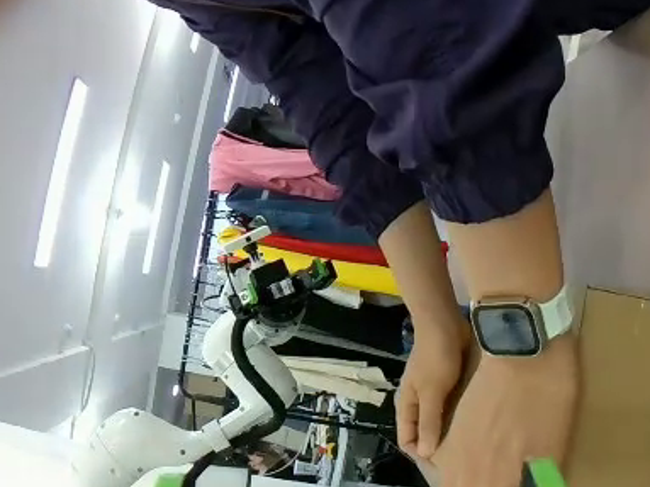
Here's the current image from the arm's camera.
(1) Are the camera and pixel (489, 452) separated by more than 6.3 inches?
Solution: Yep.
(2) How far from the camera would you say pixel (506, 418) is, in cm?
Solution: 36.3 centimetres.
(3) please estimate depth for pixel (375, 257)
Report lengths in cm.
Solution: Approximately 202.3 centimetres.
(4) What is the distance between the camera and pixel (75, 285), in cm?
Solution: Estimated at 395.7 centimetres.
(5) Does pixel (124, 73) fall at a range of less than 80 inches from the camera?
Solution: Nope.
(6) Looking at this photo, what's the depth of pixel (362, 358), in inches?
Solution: The depth is 82.7 inches.
